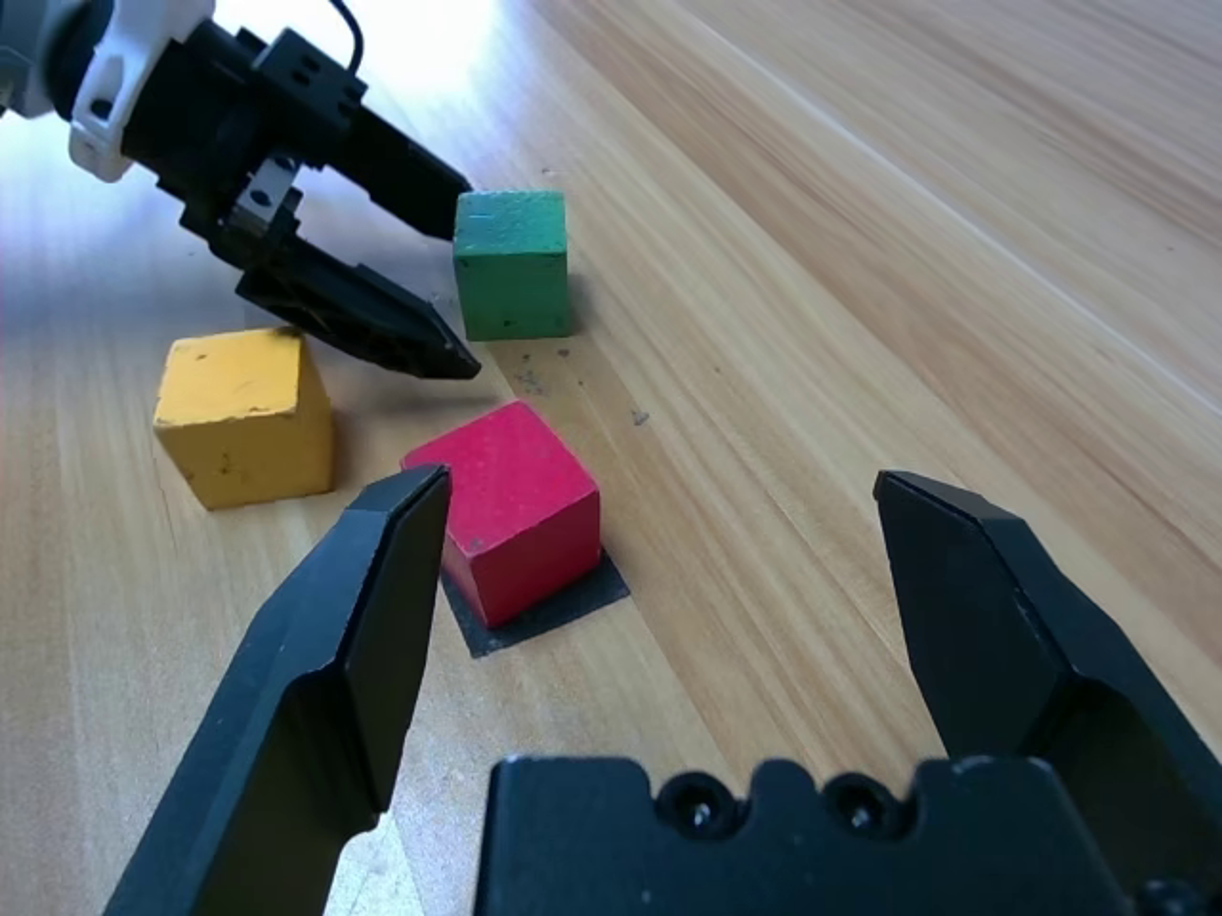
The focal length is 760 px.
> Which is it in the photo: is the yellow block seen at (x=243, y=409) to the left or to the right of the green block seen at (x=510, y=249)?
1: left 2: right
1
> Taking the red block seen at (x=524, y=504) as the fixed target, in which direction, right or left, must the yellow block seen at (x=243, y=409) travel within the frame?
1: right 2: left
1
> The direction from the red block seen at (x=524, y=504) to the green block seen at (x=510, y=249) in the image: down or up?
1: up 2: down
1
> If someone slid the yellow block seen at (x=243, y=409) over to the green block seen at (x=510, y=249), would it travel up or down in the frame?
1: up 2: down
1
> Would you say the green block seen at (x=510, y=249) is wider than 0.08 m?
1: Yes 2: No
2
